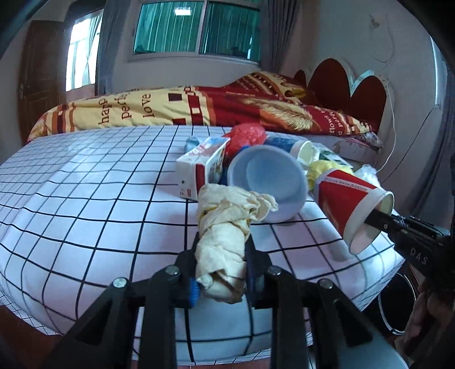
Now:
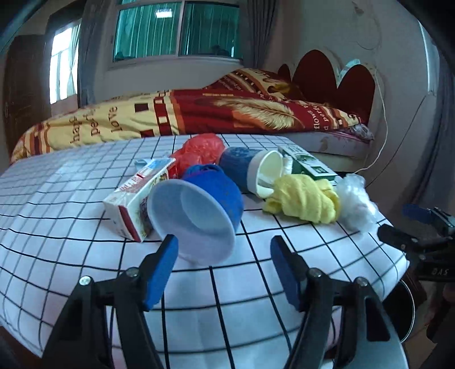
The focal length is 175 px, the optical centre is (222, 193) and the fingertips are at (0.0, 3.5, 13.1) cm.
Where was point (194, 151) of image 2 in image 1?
[243, 135]
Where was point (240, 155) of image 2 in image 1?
[282, 143]
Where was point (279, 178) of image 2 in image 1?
[312, 162]
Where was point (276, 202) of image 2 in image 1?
[312, 179]
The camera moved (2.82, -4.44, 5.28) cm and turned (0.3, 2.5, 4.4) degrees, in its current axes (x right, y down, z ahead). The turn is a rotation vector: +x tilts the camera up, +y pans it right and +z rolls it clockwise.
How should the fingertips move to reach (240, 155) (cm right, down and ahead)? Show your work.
Same point in image 1: (282, 143)
Lens distortion: too large to triangulate
Depth by eye ≈ 23.6 cm
Right of the camera = (x − centre x) × depth ÷ focal length = (240 − 222) × 23.6 ÷ 175 = 2.4 cm
Down from the camera = (y − centre y) × depth ÷ focal length = (155 − 193) × 23.6 ÷ 175 = -5.1 cm
Offset = (right, down, depth) − fingertips = (2.4, -5.1, 23.6) − (0.0, 3.5, 13.1) = (2.4, -8.6, 10.5) cm
If I closed now, would that point be between the fingertips? no
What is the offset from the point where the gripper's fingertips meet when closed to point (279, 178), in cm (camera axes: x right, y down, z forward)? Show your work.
Same point in image 1: (312, 162)
Lens distortion: too large to triangulate
Depth by eye ≈ 20.7 cm
Right of the camera ≈ 7.0 cm
Down from the camera ≈ -1.8 cm
Offset = (right, down, depth) − fingertips = (7.0, -1.8, 20.7) − (0.0, 3.5, 13.1) = (7.0, -5.3, 7.6) cm
If I closed now, would that point be between the fingertips? no
